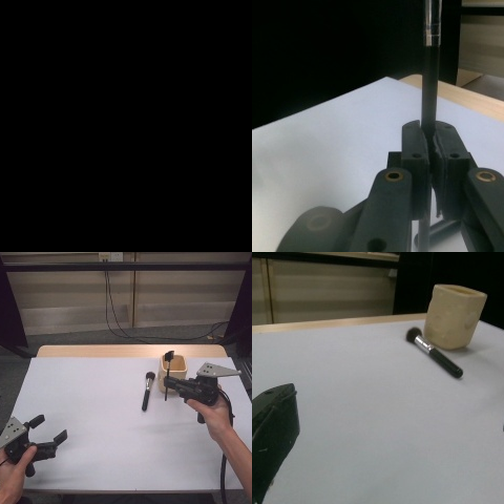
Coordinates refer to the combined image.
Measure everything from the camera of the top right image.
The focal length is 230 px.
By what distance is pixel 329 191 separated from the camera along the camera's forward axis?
0.323 metres

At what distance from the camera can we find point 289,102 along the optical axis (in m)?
0.872

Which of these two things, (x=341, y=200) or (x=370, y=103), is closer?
(x=341, y=200)

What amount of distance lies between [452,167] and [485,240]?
0.075 feet

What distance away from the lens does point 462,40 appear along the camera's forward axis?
1.568 m

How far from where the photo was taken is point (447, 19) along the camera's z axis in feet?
3.814

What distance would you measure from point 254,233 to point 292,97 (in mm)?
646

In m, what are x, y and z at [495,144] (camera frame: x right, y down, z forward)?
(0.179, 0.028, 0.330)

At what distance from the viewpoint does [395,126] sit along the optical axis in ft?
1.403

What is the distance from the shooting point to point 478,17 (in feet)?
4.590

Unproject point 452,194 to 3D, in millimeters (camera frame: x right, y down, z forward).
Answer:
(25, 23, 74)

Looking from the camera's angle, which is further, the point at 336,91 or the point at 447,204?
the point at 336,91

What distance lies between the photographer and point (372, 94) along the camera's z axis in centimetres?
56.4

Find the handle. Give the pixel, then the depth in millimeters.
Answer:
(430,79), 90 millimeters

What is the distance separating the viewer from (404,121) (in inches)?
17.12

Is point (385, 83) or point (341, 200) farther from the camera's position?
point (385, 83)

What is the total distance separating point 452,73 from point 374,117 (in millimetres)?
1024

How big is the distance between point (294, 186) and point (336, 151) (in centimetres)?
8.4
